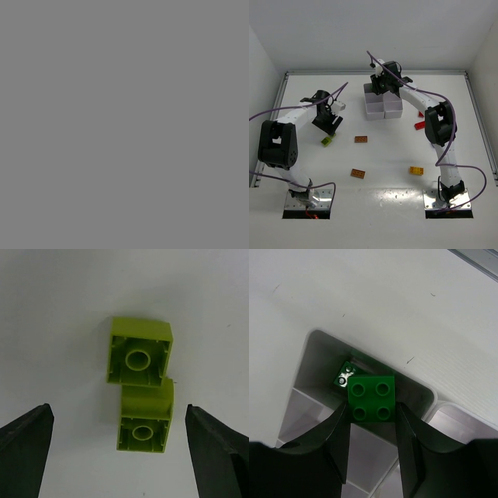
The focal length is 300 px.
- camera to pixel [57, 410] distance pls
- ~21.0 centimeters
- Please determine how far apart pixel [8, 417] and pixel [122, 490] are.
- ~11.7 centimeters
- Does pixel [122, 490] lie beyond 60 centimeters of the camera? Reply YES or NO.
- NO
